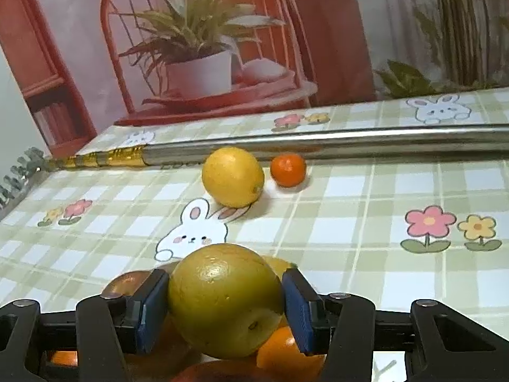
the yellow fruit at pixel (233, 176) camera range:
35.9 centimetres
the yellow fruit at pixel (233, 176) breadth:
6.1 centimetres
